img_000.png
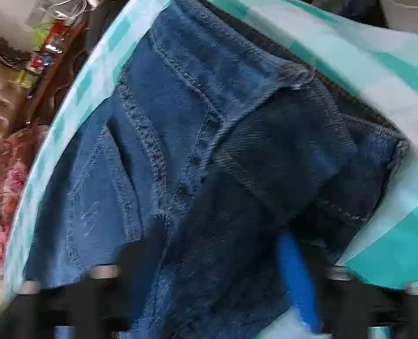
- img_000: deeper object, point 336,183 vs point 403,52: point 403,52
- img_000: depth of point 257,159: 10.0 cm
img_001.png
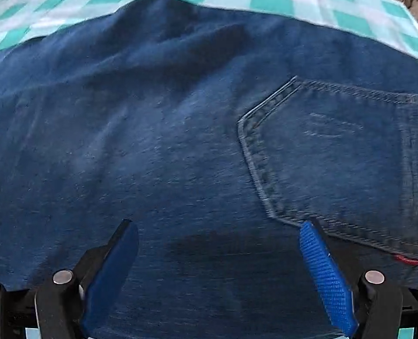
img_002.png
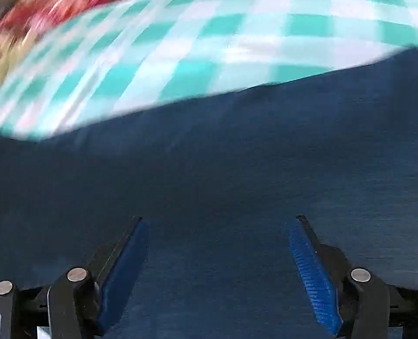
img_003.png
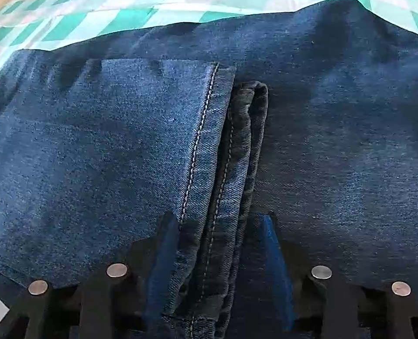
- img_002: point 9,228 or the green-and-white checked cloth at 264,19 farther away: the green-and-white checked cloth at 264,19
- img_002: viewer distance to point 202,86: 25.5 cm
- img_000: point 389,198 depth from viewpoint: 9.3 cm
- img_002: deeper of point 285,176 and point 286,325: point 285,176
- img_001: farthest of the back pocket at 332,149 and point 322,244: the back pocket at 332,149
